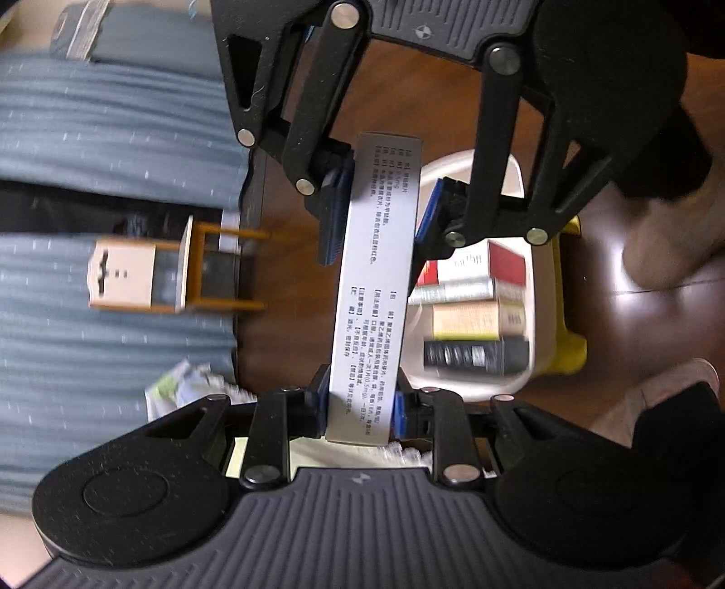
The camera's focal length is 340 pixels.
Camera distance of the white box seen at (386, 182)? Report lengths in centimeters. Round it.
11 cm.
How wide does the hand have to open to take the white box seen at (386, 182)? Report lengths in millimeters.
24 mm.
